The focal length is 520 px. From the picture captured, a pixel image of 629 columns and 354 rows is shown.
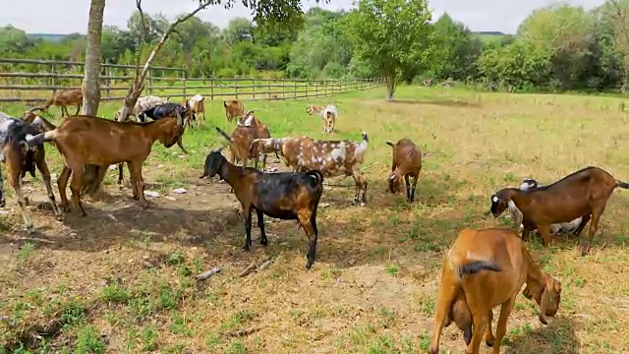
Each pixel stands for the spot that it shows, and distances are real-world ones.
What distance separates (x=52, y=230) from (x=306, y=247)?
10.7 feet

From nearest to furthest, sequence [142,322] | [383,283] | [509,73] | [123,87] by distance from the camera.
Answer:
[142,322] < [383,283] < [123,87] < [509,73]

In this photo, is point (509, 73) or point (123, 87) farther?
point (509, 73)

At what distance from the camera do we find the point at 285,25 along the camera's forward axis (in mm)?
9148

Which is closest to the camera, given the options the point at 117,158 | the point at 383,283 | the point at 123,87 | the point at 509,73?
the point at 383,283

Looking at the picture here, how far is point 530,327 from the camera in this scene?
502 cm

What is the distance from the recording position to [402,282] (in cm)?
609

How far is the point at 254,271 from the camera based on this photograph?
631 centimetres

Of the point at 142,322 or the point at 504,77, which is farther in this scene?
the point at 504,77

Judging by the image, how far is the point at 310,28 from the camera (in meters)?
71.4

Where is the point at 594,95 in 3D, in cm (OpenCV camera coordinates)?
(2449, -710, 4544)

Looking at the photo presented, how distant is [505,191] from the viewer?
23.1ft

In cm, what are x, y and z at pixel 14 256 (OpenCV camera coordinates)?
(-334, 88, 577)

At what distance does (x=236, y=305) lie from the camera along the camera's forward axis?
18.1 feet

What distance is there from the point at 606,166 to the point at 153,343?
11.7 metres

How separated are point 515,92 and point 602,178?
47285 mm

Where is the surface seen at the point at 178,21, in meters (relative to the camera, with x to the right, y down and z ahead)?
(-2.05, -2.34, 7.80)

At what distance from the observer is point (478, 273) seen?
3918 millimetres

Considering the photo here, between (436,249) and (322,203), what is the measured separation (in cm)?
274

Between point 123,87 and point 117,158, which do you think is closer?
point 117,158

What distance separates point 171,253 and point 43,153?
7.53 feet

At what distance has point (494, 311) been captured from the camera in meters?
5.42

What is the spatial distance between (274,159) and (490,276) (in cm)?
915
